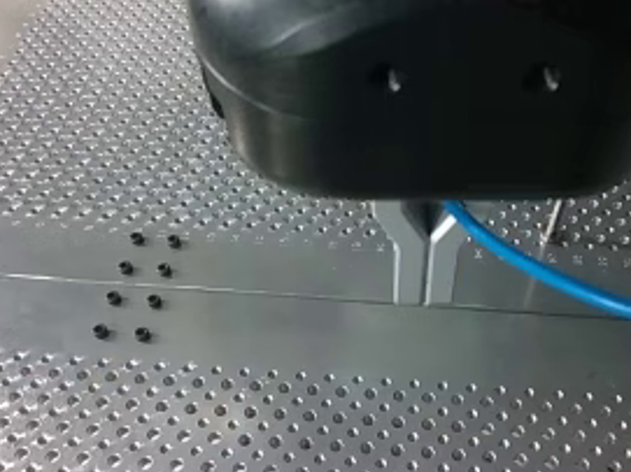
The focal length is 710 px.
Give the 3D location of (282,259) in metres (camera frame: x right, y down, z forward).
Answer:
(-0.026, 0.019, 0.569)

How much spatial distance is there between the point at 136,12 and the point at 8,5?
144 millimetres

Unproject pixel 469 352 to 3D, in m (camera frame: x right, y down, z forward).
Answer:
(0.111, 0.084, 0.503)

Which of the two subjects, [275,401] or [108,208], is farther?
[108,208]

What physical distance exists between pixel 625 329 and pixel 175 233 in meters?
0.36

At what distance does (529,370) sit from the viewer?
49.1 cm

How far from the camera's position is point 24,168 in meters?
0.65

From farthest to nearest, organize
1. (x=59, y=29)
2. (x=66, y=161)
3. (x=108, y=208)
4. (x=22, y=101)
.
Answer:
(x=59, y=29)
(x=22, y=101)
(x=66, y=161)
(x=108, y=208)

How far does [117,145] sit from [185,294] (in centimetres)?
19.1

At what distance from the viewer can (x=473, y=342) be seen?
1.668 feet

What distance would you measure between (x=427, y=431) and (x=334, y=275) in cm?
14.7

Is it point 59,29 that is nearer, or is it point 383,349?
point 383,349

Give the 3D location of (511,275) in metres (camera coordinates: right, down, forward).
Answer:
(0.155, 0.031, 0.549)

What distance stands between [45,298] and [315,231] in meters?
0.21

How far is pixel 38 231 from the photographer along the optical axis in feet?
1.97

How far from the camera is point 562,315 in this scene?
521 millimetres

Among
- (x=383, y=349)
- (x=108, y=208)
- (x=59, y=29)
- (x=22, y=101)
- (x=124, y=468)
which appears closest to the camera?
(x=124, y=468)

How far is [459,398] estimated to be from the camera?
1.572 ft

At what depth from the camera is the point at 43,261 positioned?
0.58 metres

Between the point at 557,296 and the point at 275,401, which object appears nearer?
the point at 275,401

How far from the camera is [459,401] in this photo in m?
0.48

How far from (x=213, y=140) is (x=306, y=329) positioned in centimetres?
23.2

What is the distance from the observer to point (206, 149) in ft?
2.16
